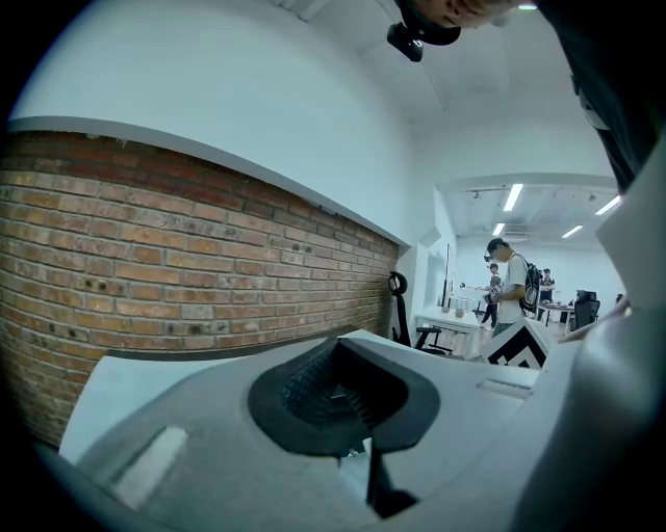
What's the depth to the brick wall at pixel <187, 270> in metres? Write "can't see it" for anything that's not in the picture.
About 0.404 m.

Need depth of pixel <263, 325> from the camera. In metres, please.
About 0.598 m.

